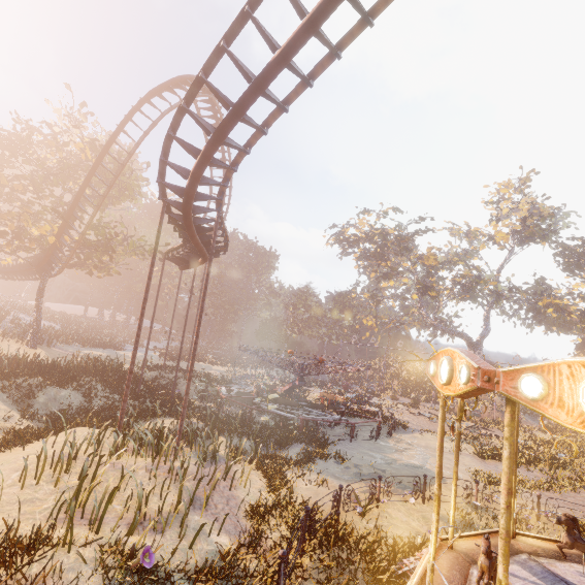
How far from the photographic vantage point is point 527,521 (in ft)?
36.6

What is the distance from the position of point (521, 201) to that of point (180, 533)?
62557 millimetres

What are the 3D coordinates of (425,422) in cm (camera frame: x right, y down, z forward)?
(1116, 1098, 2808)

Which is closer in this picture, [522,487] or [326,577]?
[326,577]

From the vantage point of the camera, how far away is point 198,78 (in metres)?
8.81

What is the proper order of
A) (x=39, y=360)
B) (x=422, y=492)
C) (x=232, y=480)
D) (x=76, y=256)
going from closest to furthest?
1. (x=232, y=480)
2. (x=422, y=492)
3. (x=39, y=360)
4. (x=76, y=256)

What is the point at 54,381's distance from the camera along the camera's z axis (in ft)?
54.9

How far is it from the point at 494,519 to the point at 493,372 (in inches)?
429

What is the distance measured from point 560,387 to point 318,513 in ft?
29.1

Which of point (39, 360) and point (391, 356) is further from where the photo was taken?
point (391, 356)

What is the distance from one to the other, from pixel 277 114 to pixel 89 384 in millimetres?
17912

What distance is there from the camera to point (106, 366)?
2277 centimetres

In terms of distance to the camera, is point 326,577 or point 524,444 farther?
point 524,444

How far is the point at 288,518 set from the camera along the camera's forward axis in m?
9.22

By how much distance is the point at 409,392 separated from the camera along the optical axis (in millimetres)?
44771

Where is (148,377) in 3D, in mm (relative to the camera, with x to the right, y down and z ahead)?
(-11637, 6816, 26087)

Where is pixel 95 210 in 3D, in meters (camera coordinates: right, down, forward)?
(-14.26, -5.86, 23.44)

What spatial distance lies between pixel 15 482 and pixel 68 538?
3.20 m

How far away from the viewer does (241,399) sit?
25.5 metres

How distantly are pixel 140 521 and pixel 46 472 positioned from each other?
3.21m

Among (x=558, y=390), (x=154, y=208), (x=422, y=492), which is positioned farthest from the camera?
(x=154, y=208)

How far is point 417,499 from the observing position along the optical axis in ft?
39.3

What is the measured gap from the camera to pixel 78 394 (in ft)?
57.4
